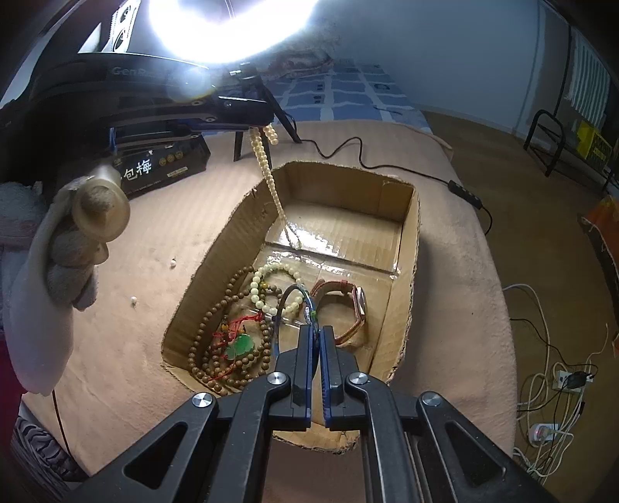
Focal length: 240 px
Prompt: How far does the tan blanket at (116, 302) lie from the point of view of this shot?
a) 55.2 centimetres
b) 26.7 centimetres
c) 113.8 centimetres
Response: b

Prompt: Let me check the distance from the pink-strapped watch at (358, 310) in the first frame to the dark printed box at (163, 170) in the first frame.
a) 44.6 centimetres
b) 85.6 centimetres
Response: a

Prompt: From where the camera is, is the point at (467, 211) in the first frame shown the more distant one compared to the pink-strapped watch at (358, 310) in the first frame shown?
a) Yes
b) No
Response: a

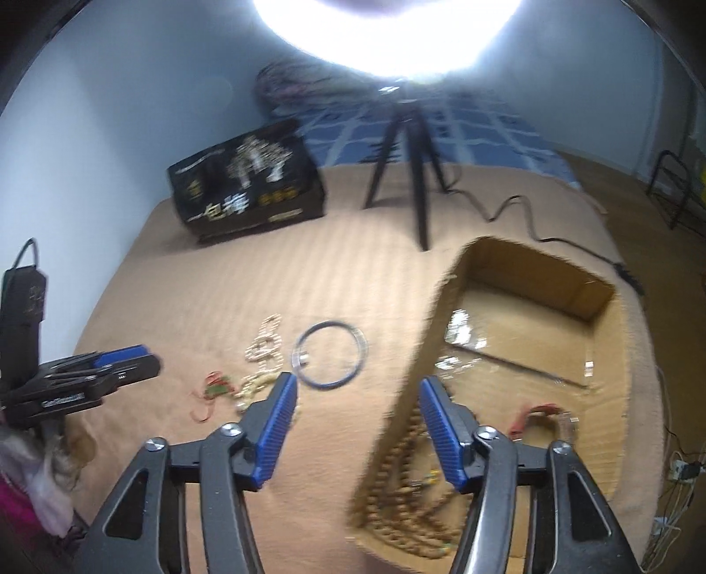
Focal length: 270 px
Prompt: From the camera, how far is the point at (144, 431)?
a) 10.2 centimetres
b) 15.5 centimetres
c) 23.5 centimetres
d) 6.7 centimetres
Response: c

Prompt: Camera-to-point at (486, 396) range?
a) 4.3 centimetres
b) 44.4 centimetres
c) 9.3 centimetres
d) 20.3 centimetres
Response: d

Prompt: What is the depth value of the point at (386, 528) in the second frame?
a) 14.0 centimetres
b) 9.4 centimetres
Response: a

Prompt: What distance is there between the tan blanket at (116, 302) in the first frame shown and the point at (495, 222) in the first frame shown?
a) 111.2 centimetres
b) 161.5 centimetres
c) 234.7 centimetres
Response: a

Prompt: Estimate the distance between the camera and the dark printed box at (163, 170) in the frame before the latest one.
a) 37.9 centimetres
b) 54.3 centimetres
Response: a

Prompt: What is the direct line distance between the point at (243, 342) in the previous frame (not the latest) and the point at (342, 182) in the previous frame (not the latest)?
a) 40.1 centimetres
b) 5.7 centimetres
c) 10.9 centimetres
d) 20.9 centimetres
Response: d

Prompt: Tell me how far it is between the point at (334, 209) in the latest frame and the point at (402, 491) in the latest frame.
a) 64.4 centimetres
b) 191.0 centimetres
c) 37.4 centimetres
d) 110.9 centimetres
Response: c

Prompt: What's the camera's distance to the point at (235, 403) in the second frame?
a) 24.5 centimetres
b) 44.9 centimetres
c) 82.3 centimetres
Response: a

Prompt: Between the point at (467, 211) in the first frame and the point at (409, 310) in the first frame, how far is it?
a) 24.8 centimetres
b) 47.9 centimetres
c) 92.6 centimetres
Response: a

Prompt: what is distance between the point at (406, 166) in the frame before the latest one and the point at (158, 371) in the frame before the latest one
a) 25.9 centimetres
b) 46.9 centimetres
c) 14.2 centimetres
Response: b

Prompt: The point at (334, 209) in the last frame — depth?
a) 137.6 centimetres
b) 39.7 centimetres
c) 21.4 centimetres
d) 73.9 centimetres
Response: b

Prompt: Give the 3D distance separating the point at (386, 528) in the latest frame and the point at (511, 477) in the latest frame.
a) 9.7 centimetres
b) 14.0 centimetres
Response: b

